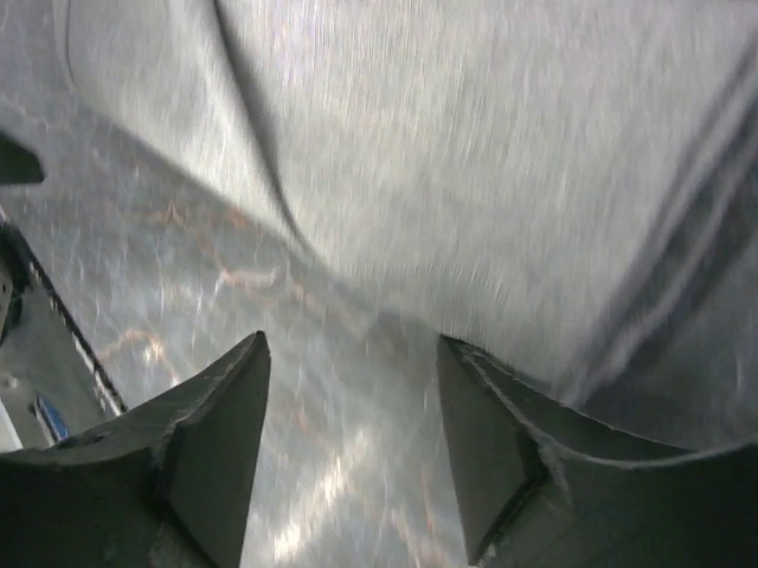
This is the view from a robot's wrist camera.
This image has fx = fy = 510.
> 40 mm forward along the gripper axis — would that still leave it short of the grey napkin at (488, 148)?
no
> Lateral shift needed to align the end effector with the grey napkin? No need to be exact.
right 33 mm
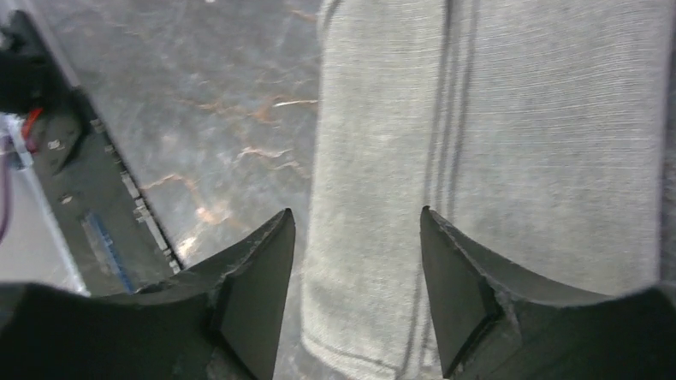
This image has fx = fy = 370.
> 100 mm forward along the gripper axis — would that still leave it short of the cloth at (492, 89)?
no
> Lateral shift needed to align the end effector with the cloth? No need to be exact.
right 68 mm
